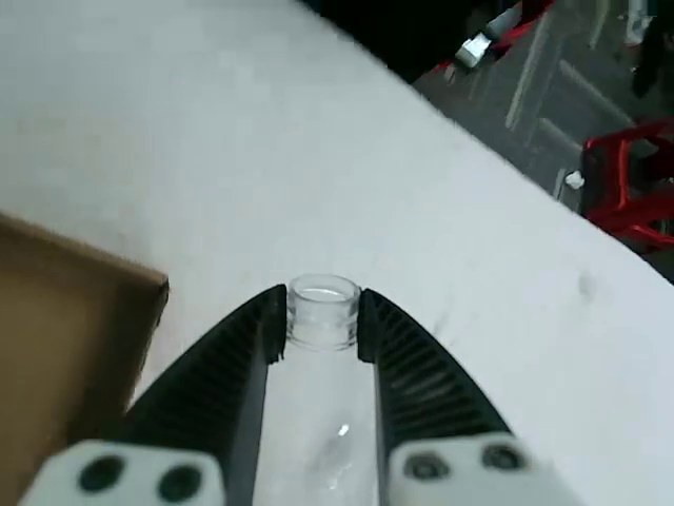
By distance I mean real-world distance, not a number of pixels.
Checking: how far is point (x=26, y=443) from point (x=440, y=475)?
22.8 centimetres
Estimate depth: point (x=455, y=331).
32.1 centimetres
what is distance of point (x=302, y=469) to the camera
27.0 centimetres
